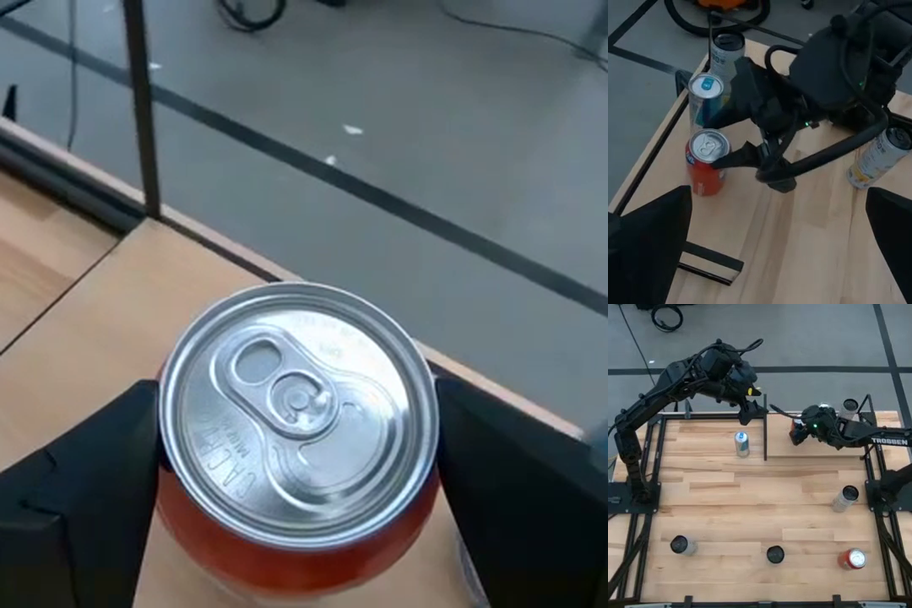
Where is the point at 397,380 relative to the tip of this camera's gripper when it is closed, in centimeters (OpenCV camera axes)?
(1.8, -0.3, 0.2)

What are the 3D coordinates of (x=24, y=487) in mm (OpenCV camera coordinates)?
(-33, 21, 60)

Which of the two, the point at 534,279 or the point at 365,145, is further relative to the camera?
the point at 365,145

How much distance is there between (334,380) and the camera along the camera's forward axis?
11.1cm

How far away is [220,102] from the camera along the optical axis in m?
1.744

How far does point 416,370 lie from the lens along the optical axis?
112 millimetres

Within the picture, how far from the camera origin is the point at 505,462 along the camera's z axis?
81mm

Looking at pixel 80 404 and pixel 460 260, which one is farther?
pixel 460 260

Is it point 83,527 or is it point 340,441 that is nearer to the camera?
point 83,527

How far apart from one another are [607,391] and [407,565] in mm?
1287

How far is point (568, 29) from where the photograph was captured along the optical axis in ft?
7.619

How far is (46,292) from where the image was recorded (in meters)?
0.300

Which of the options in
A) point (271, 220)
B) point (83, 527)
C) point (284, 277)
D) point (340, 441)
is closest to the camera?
point (83, 527)

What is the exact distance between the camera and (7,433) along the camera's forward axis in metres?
0.211

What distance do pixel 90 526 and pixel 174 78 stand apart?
76.03 inches

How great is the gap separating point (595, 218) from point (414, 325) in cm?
73.3

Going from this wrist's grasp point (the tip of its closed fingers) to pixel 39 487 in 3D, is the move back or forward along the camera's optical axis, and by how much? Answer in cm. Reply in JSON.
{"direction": "back", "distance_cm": 4.9}

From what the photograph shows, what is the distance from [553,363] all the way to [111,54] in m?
1.669

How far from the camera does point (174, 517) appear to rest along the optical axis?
102 mm

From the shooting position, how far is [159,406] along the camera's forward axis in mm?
95

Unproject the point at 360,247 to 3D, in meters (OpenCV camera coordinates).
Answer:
(0.146, -0.150, 1.467)

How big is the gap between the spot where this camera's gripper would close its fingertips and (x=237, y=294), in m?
0.026

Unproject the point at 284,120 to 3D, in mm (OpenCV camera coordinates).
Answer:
(-66, -583, 1732)

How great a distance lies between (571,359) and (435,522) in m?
1.272

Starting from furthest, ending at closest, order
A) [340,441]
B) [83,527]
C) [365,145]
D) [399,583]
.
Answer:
1. [365,145]
2. [399,583]
3. [340,441]
4. [83,527]

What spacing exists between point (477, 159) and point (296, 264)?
74.4 centimetres

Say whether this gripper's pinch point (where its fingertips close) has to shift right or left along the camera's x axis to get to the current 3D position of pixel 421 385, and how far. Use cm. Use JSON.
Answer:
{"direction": "right", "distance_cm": 2.3}
